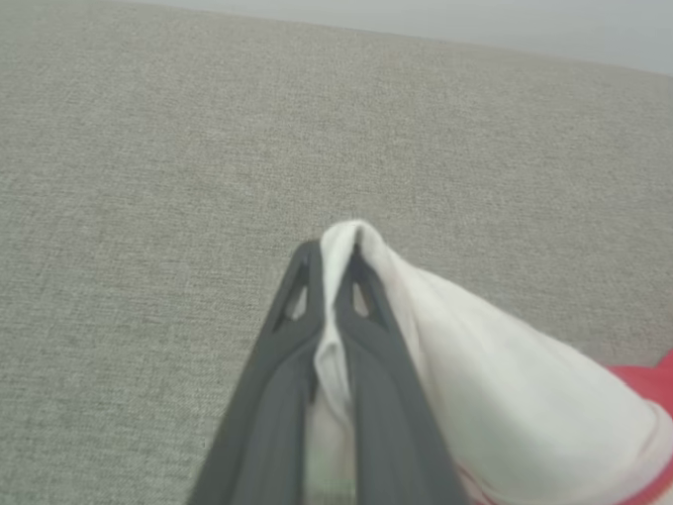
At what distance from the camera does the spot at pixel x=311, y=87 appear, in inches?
12.5
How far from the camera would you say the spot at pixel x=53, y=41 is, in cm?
33.7
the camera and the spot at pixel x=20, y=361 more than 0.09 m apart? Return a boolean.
true
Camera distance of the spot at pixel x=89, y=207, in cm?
23.0
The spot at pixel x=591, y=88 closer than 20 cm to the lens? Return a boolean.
false
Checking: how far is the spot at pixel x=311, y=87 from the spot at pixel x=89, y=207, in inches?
6.3
